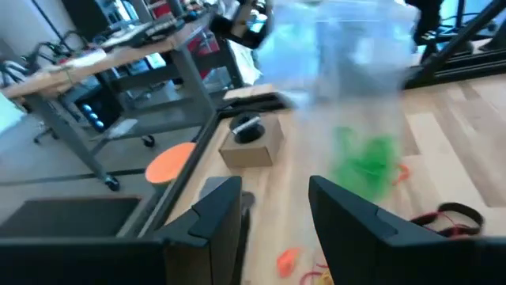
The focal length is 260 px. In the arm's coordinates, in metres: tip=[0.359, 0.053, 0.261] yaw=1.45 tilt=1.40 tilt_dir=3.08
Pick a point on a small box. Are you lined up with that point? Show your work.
Small box: at (251, 145)
Going straight down, the gripper lands: below the image
Gap right in the image ~ -0.075 m
Gap up in the image ~ 0.351 m
Image right, in the arm's axes = (cos(yaw), sin(yaw)) = (cos(1.45), sin(1.45)) = (0.121, 0.993)
Image up, in the arm's axes = (-sin(yaw), cos(yaw)) = (-0.993, 0.121)
Move = gap right * image right + gap up * image up = -0.075 * (0.121, 0.993) + 0.351 * (-0.993, 0.121) = (-0.358, -0.032) m
Goal = tip + move = (0.359, 0.053) + (-0.358, -0.032) = (0.001, 0.021) m
Distance to move = sqrt((-0.358)**2 + (-0.032)**2) = 0.359 m
Lined up (within 0.02 m)? 0.359 >= 0.02, so no
